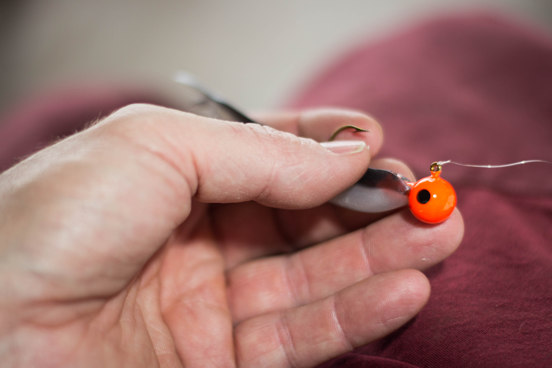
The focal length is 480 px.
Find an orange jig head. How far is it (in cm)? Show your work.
Location: (432, 197)
Edges: (428, 223), (437, 162)
Apparent size = sqrt((437 - 428)**2 + (223 - 162)**2) = 62 px
Actual size ~ 1.7 cm
Depth = focal length * actual size / apparent size = 480 * 1.7 / 62 = 13.2 cm
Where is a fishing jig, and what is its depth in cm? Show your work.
Location: (370, 185)
Edges: (182, 99), (452, 209)
Apparent size = sqrt((452 - 182)**2 + (209 - 99)**2) = 292 px
Actual size ~ 8.6 cm
Depth = focal length * actual size / apparent size = 480 * 8.6 / 292 = 14.1 cm
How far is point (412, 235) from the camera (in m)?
0.137
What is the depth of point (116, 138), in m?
0.121
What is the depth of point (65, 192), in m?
0.113
